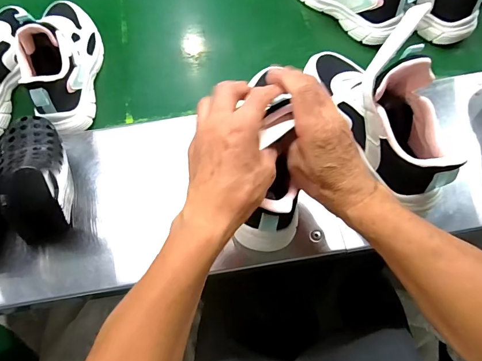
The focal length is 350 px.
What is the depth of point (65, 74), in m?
0.484
